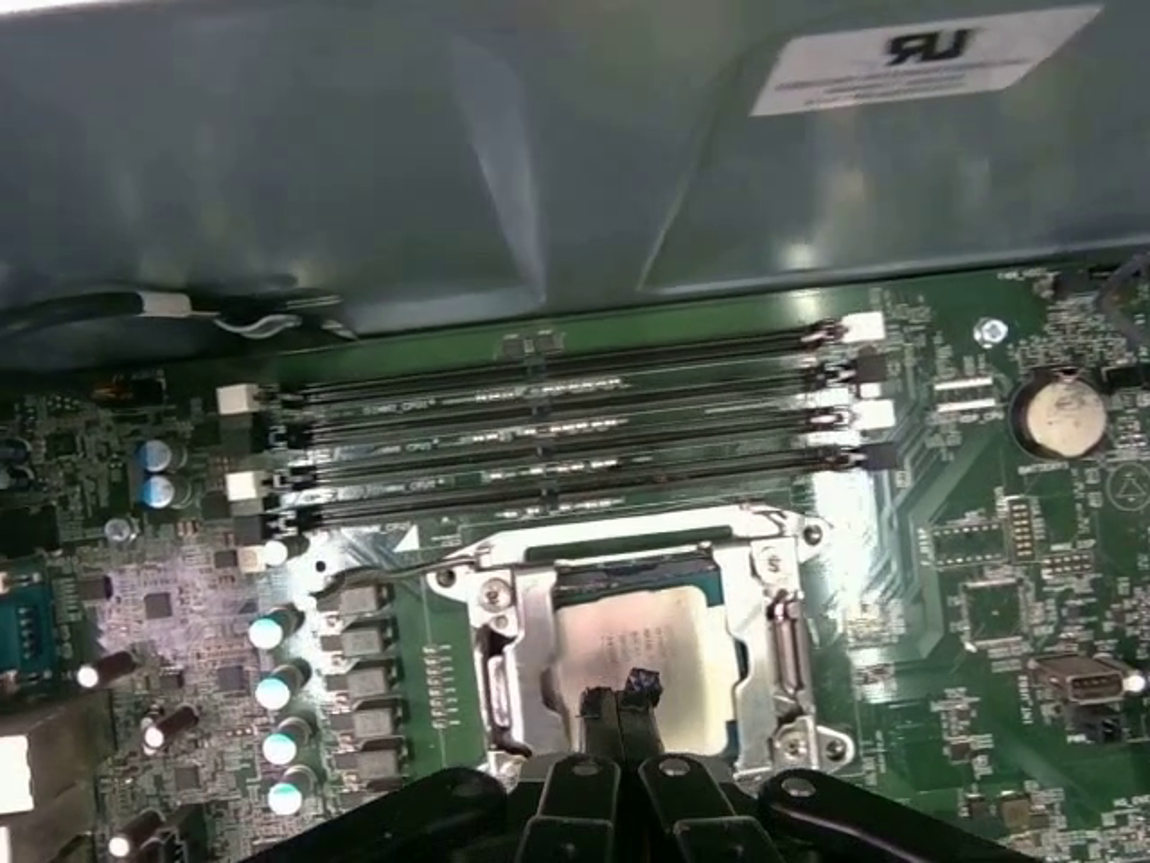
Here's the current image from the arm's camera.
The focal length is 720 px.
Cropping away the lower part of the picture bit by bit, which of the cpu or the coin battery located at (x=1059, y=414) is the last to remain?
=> the coin battery
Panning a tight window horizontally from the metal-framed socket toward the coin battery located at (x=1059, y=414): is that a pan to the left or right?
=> right
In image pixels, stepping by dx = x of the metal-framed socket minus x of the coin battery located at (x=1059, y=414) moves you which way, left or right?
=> left
